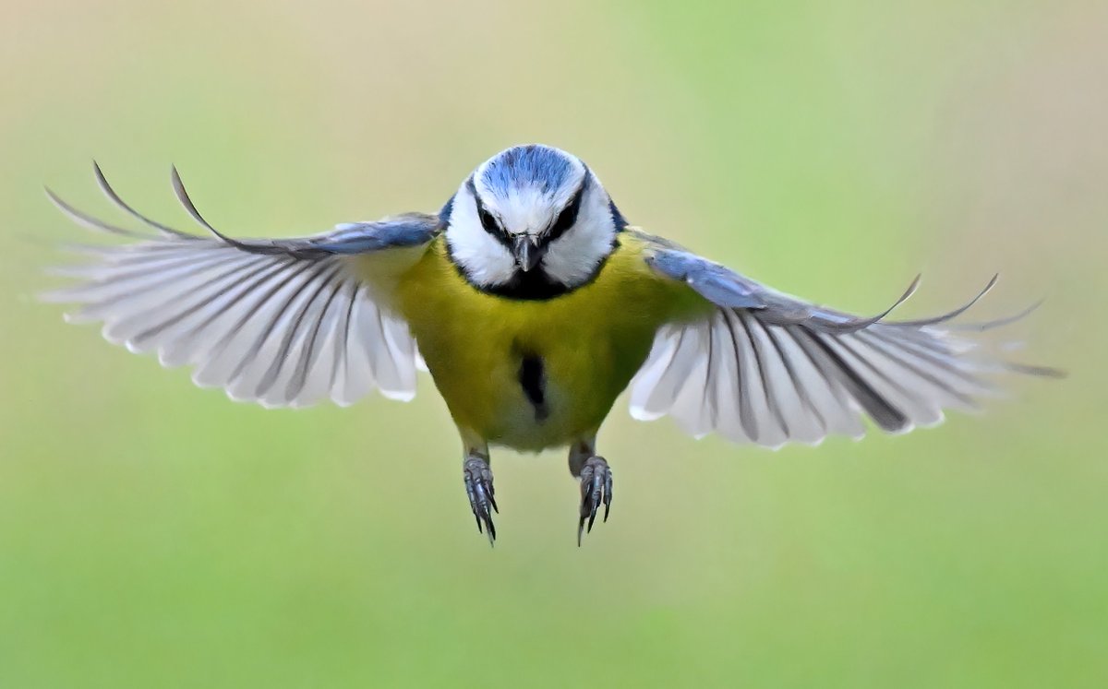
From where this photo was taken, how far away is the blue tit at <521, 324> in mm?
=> The camera is 348 mm from the blue tit at <521, 324>.
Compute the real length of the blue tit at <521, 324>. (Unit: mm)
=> I make the blue tit at <521, 324> about 170 mm.
